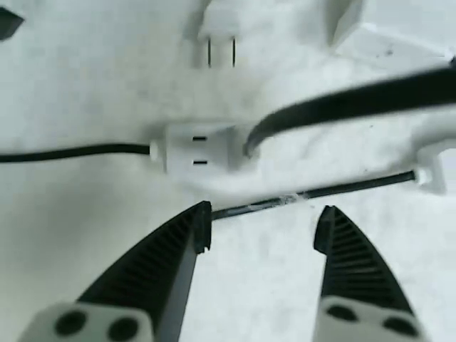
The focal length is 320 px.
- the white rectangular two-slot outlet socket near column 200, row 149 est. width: 34 mm
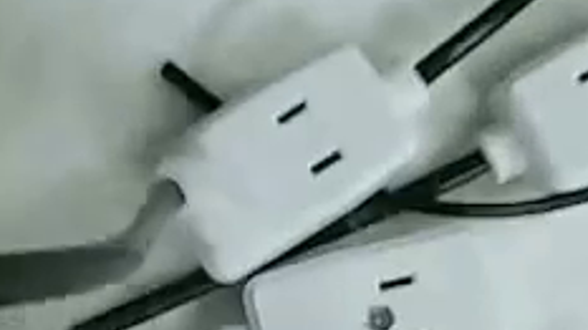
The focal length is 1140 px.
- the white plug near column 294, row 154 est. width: 31 mm
